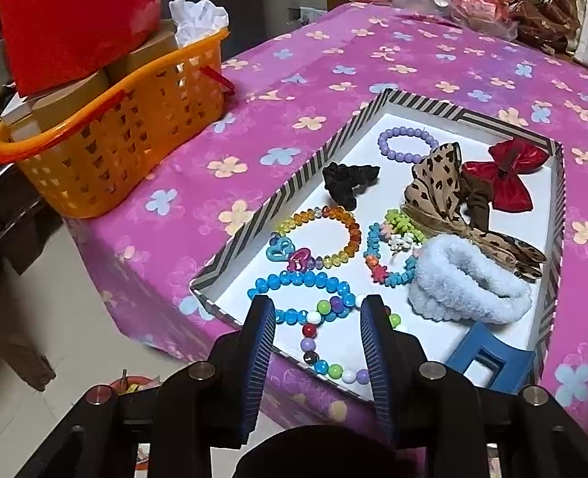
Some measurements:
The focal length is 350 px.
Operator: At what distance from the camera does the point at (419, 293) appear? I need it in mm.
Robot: 218 mm
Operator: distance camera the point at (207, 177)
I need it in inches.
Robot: 14.0 in
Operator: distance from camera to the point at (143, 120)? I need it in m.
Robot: 0.338 m
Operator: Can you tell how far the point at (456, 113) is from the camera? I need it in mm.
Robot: 350 mm
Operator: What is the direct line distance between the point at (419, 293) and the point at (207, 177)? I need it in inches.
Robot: 9.6 in
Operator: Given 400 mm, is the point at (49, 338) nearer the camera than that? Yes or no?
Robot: no
